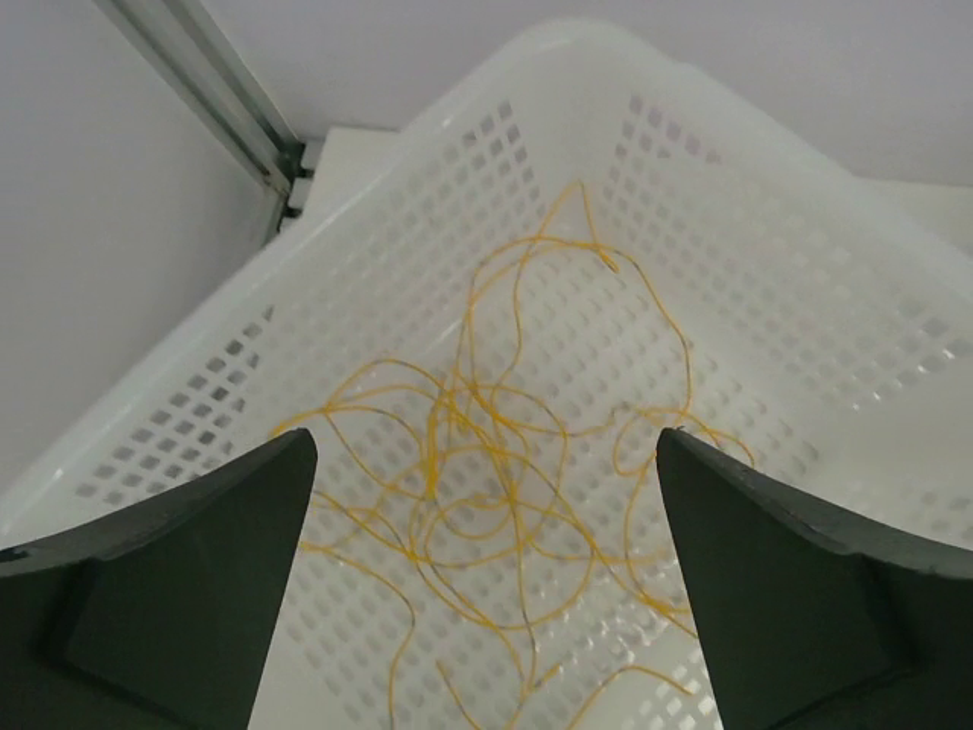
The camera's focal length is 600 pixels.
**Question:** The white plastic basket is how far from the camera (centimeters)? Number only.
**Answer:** 25.2

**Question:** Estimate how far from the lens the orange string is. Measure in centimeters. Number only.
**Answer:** 30.3

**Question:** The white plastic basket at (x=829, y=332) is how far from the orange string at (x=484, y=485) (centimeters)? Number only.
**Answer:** 17.3

